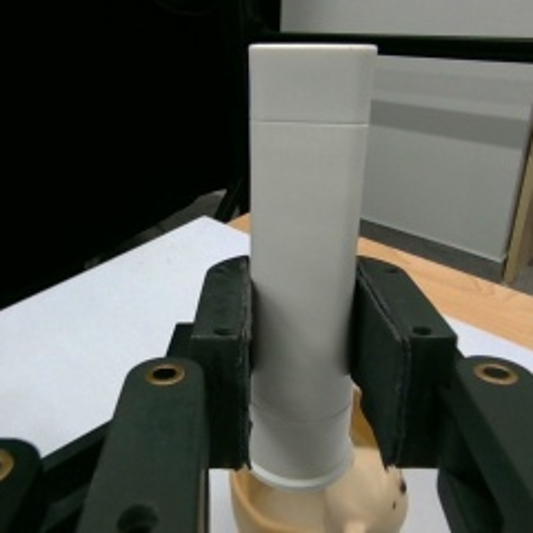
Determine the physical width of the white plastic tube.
1.8 cm or so.
